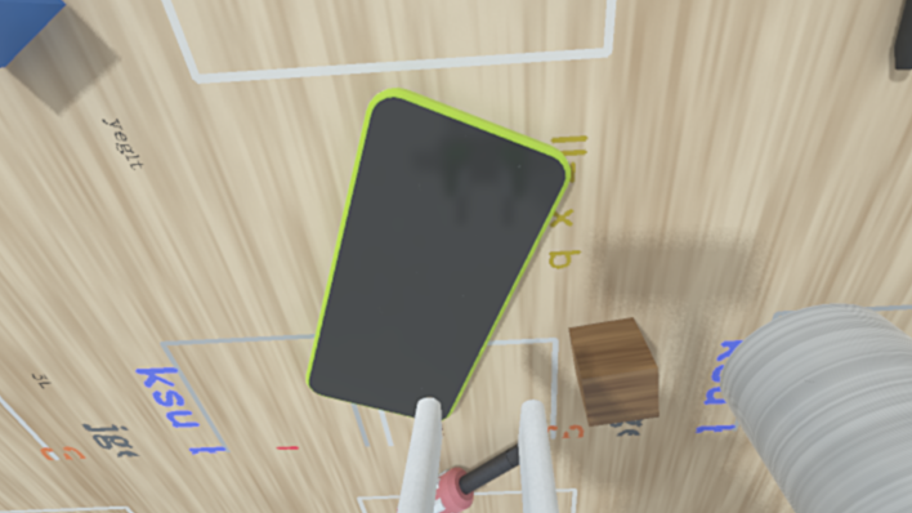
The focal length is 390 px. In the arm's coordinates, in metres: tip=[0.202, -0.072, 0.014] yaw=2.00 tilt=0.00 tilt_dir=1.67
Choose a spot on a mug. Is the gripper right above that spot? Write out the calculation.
Mug: pixel (880, 433)
Where the gripper would land: (483, 278)
Offset right in the image ≈ 0.134 m
Offset up in the image ≈ -0.026 m
Image right, in the arm's axes = (cos(yaw), sin(yaw)) = (cos(2.00), sin(2.00)) = (-0.416, 0.909)
Image up, in the arm's axes = (-sin(yaw), cos(yaw)) = (-0.909, -0.416)
Move = offset right · image right + offset up · image up = 0.134 · (-0.416, 0.909) + (-0.026) · (-0.909, -0.416) = (-0.032, 0.133) m
New position = tip + move = (0.202, -0.072) + (-0.032, 0.133) = (0.170, 0.061) m
Distance to move = √((-0.032)² + 0.133²) = 0.137 m
Lined up (within 0.02 m)? 0.137 ≥ 0.02, so no
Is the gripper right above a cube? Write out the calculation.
Cube: pixel (615, 371)
Where the gripper would land: (483, 278)
Offset right in the image ≈ 0.052 m
Offset up in the image ≈ -0.030 m
Image right, in the arm's axes = (cos(yaw), sin(yaw)) = (cos(2.00), sin(2.00)) = (-0.416, 0.909)
Image up, in the arm's axes = (-sin(yaw), cos(yaw)) = (-0.909, -0.416)
Move = offset right · image right + offset up · image up = 0.052 · (-0.416, 0.909) + (-0.030) · (-0.909, -0.416) = (0.006, 0.060) m
New position = tip + move = (0.202, -0.072) + (0.006, 0.060) = (0.208, -0.012) m
Distance to move = √(0.006² + 0.060²) = 0.060 m
Lined up (within 0.02 m)? 0.060 ≥ 0.02, so no
